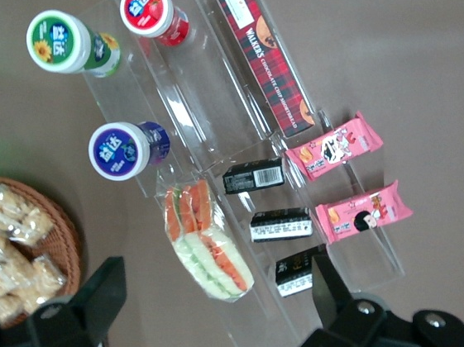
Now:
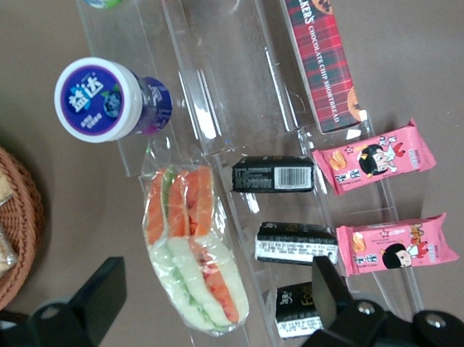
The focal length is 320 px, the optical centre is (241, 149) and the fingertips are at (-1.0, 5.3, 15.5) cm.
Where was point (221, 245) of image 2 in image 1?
[220, 234]
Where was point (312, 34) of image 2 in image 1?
[264, 65]
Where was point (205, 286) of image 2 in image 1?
[216, 264]
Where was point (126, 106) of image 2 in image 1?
[140, 152]
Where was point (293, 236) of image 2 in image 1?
[277, 219]
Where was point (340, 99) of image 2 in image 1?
[294, 110]
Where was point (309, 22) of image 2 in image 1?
[261, 56]
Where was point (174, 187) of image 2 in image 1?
[181, 200]
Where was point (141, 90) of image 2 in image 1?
[146, 137]
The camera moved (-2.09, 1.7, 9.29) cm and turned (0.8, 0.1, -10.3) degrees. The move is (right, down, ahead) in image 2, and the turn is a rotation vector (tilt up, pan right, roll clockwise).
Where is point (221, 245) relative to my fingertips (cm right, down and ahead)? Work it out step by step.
In image 1: (220, 234)
Lens distortion: small
With the camera's turn undone = (220, 234) rotated by (-0.8, -0.1, 10.3) degrees = (204, 234)
Shift in x = 204 - 221 = -17 px
Pixels from centre = 204 - 241 = -37 px
Depth = (focal length * move right - pixels from centre * move ahead) / shift = (320 * (-2.09) - (-37) * 9.29) / (-17) = (-668.8 - (-343.73)) / (-17) = -325.07 / (-17) = 19.1 cm
Right of the camera = (x - centre x) * depth / focal length = (221 - 241) * 19.1 / 320 = -1.2 cm
Down from the camera = (y - centre y) * depth / focal length = (245 - 149) * 19.1 / 320 = 5.7 cm
From the fingertips = (right, down, depth) - fingertips = (-1.2, 5.7, 19.1) - (-1.0, 5.3, 15.5) = (-0.2, 0.4, 3.6) cm
Is that point where the fingertips would close? no
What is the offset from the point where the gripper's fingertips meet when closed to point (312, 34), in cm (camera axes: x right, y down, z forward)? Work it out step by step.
In image 1: (264, 65)
Lens distortion: small
With the camera's turn undone = (264, 65) rotated by (-0.8, -0.1, 10.3) degrees = (278, 75)
Shift in y = 75 - 34 = 41 px
Pixels from centre = 75 - 149 = -74 px
Depth = (focal length * move down - pixels from centre * move ahead) / shift = (320 * 1.7 - (-74) * 9.29) / 41 = (544 - (-687.46)) / 41 = 1231.46 / 41 = 30.0 cm
Right of the camera = (x - centre x) * depth / focal length = (312 - 241) * 30.0 / 320 = 6.7 cm
Down from the camera = (y - centre y) * depth / focal length = (34 - 149) * 30.0 / 320 = -10.8 cm
From the fingertips = (right, down, depth) - fingertips = (6.7, -10.8, 30.0) - (-1.0, 5.3, 15.5) = (7.7, -16.1, 14.5) cm
Is that point where the fingertips would close? no
